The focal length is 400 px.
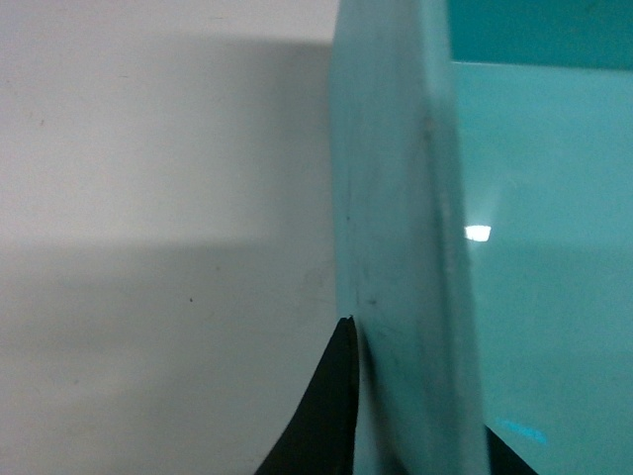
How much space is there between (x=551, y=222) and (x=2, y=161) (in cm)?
19.7

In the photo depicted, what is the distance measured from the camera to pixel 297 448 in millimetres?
61

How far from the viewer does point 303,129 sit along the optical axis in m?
0.151

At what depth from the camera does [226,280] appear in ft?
0.448

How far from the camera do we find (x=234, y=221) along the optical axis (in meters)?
0.141

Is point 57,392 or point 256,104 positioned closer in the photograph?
point 57,392

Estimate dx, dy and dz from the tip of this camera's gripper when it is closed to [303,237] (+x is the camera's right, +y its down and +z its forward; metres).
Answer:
(-0.017, -0.026, 0.042)

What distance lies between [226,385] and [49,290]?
0.213 feet

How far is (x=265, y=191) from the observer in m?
0.145

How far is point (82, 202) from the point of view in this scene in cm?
13.6

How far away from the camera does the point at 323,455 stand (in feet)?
0.203

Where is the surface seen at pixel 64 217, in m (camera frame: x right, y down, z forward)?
(-0.088, -0.010, 0.134)

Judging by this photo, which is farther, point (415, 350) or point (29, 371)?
point (29, 371)

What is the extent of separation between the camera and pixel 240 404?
0.129m

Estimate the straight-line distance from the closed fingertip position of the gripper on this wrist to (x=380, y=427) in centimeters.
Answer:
2.3

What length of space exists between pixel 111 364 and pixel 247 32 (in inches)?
5.15

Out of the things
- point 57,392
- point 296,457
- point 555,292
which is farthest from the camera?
point 555,292

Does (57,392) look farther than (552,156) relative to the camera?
No

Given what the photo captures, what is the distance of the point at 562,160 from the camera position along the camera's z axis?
0.518ft

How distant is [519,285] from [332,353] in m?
0.097

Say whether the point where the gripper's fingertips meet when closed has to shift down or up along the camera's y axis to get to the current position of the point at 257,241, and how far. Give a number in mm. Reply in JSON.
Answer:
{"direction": "up", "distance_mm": 25}

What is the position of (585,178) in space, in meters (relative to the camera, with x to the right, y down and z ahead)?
(0.103, -0.028, 0.159)

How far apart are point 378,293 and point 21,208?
123 millimetres

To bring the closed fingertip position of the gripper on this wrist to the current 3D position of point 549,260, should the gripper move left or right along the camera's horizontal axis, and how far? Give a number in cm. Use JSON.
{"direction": "right", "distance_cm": 7.6}

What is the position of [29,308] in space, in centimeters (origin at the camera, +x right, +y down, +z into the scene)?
(-9.5, 1.9, 12.7)

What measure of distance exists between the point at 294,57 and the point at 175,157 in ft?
0.199

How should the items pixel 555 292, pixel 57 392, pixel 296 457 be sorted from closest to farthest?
1. pixel 296 457
2. pixel 57 392
3. pixel 555 292
